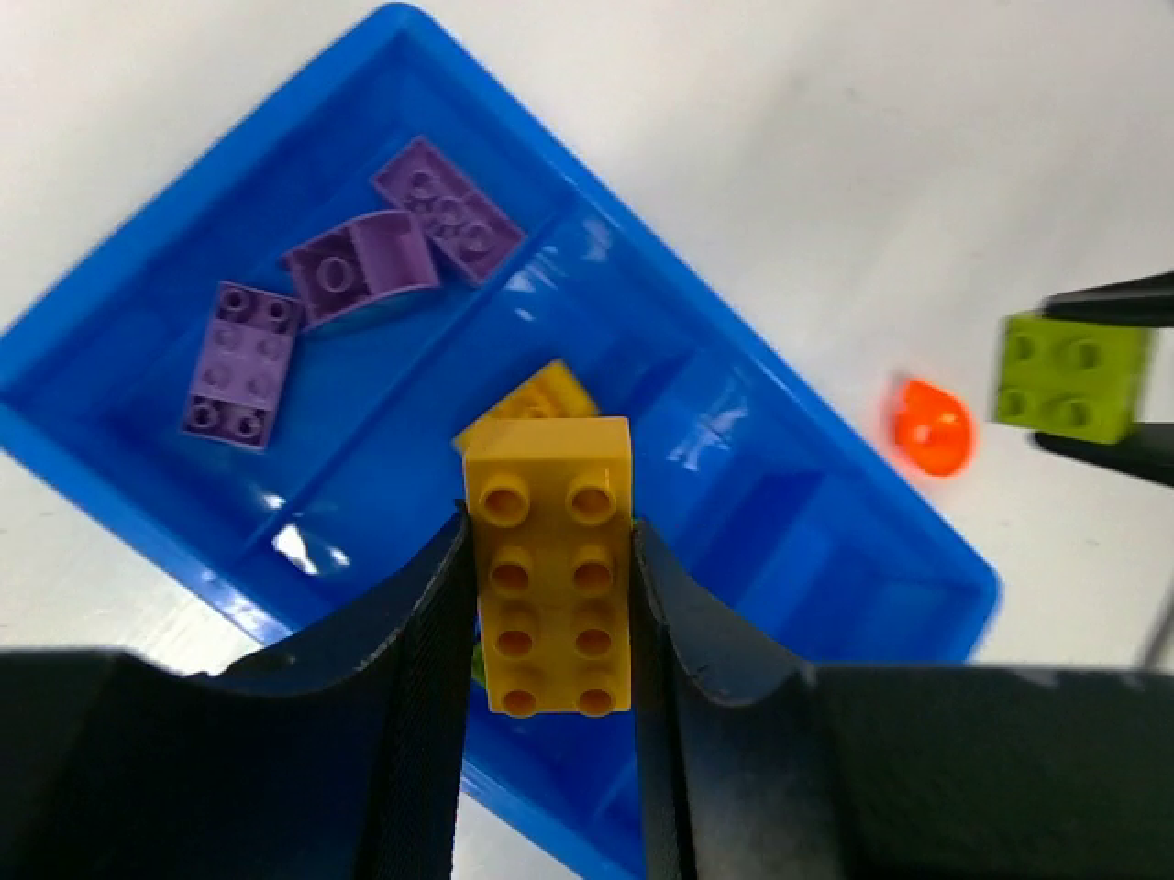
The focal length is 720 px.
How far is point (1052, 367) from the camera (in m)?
0.195
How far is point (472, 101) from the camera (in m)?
0.262
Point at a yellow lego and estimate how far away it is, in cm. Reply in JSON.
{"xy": [547, 481], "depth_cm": 13.5}
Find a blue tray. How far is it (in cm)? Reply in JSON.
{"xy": [789, 517], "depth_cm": 32.1}
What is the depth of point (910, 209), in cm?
42.1
